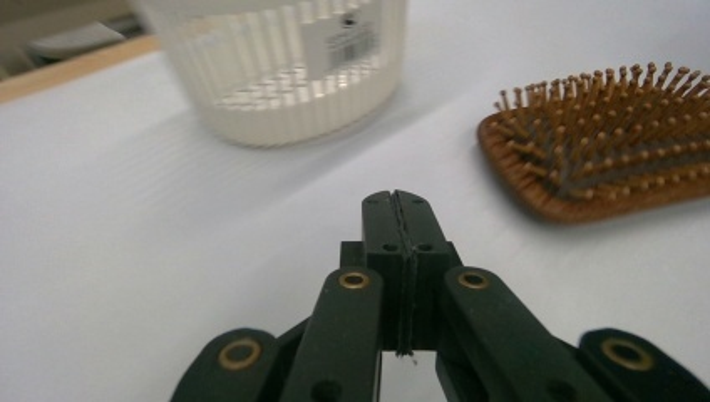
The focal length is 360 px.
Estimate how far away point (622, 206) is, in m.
0.159
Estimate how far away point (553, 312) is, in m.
0.147
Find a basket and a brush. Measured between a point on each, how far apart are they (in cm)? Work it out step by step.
Basket: pixel (285, 76), depth ≈ 18.2 cm
Brush: pixel (603, 143), depth ≈ 17.1 cm
Gap in the image plane ≈ 15.6 cm
Depth gap = 18.2 - 17.1 = 1.1 cm
Straight-line distance = sqrt(gap in the image plane^2 + depth gap^2) = sqrt(15.6^2 + 1.1^2) = 15.6 cm
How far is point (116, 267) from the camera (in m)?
0.173
